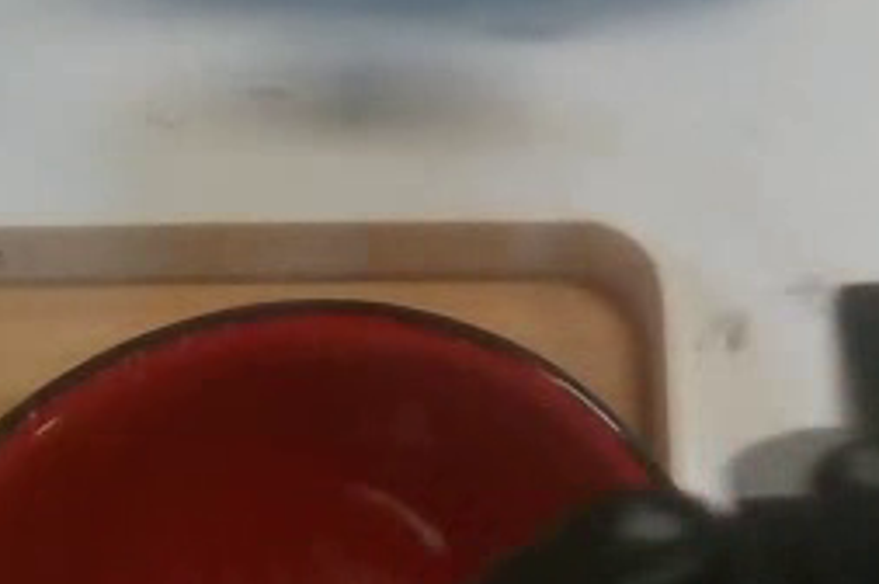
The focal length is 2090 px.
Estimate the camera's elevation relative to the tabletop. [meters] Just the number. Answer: 0.405
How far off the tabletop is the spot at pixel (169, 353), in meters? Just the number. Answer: 0.071
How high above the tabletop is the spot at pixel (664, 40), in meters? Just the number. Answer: 0.000
